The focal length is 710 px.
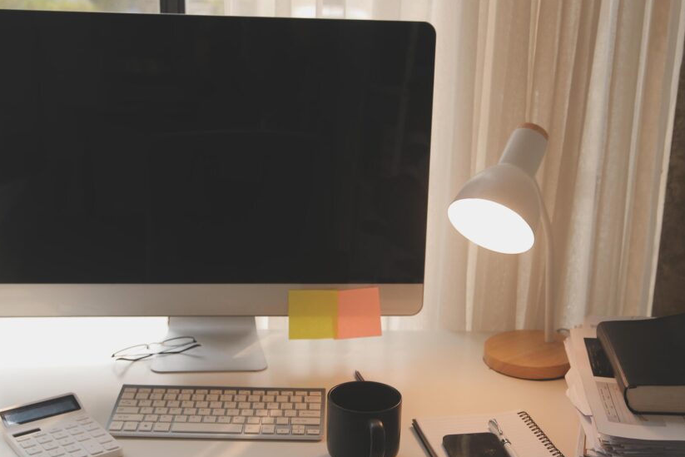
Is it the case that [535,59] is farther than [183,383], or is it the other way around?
[535,59]

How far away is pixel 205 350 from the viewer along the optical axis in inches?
46.1

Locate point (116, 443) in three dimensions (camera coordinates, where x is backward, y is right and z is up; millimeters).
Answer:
(-898, -285, -271)

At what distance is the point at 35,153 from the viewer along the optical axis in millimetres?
1060

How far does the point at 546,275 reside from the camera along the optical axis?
3.98 ft

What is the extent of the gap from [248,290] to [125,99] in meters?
0.34

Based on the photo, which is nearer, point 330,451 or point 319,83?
point 330,451

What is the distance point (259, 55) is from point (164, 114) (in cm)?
17

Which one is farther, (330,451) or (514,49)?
(514,49)

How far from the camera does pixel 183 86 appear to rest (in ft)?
3.47

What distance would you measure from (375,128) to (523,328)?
0.59 metres

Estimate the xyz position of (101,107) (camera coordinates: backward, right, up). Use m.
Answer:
(-1.06, -0.35, 0.18)

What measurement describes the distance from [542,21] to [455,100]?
0.70ft

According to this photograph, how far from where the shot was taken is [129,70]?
1049 millimetres

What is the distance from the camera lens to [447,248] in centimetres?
139

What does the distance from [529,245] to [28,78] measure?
0.79 meters

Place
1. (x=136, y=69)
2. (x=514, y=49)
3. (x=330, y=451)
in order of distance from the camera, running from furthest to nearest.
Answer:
1. (x=514, y=49)
2. (x=136, y=69)
3. (x=330, y=451)

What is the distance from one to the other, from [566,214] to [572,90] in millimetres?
238

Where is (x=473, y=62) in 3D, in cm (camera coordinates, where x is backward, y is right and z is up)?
(-132, 24, 31)

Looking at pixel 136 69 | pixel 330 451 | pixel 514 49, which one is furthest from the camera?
pixel 514 49

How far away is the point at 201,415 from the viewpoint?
38.1 inches

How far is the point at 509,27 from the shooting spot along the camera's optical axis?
1.32 metres

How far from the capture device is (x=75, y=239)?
3.56ft
